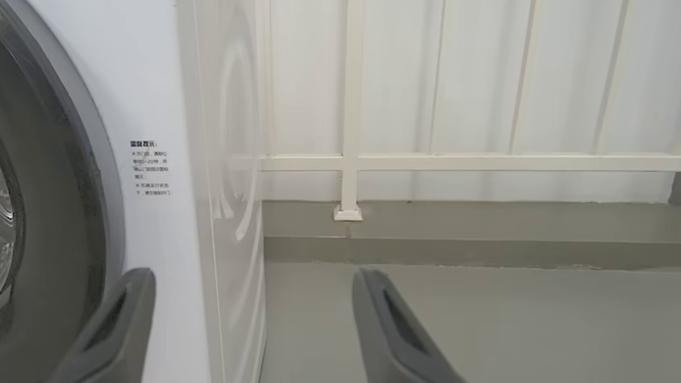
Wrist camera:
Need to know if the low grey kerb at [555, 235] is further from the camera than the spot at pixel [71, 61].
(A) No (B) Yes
(B)
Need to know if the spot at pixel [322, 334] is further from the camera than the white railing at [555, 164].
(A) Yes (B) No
(B)
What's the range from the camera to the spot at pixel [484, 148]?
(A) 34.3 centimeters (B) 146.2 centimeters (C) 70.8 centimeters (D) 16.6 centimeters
(B)
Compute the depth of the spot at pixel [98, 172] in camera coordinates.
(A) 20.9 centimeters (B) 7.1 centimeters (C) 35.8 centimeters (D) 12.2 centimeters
(C)
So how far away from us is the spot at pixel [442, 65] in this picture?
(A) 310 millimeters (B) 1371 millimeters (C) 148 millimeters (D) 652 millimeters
(B)
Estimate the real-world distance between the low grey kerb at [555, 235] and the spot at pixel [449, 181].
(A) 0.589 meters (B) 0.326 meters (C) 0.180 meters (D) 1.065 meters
(B)
